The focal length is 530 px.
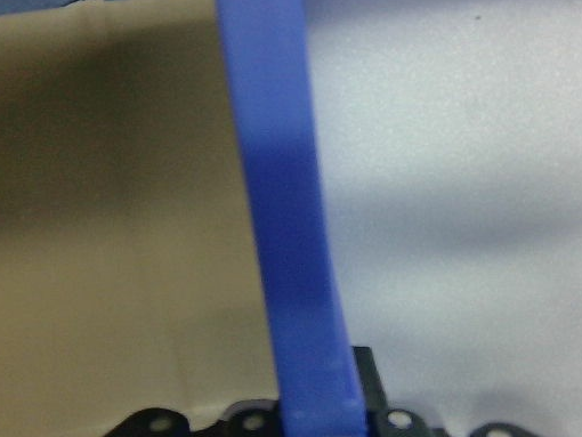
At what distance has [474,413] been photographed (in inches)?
12.32

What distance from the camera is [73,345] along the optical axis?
284 millimetres

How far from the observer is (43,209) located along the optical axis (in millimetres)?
266

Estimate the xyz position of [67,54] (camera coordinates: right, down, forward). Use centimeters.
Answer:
(-10.6, -7.8, 24.8)

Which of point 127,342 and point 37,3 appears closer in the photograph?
point 37,3

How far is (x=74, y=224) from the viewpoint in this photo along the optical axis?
0.883 feet

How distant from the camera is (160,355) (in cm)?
29.1

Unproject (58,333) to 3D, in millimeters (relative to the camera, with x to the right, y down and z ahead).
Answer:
(-124, 62, 281)

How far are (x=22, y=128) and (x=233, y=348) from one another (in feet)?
0.52

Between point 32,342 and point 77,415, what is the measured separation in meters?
0.05

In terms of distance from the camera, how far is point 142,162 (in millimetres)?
265

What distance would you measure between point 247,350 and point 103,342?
3.07 inches

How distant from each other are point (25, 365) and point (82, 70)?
160mm

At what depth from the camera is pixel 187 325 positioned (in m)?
0.29

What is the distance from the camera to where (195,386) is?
0.978ft

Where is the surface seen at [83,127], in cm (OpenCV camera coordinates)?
(-10.2, -4.5, 25.9)

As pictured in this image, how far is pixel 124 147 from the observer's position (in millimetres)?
263

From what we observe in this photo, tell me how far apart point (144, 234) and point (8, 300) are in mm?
79

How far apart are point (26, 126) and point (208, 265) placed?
11.3 cm

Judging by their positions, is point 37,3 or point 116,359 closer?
point 37,3
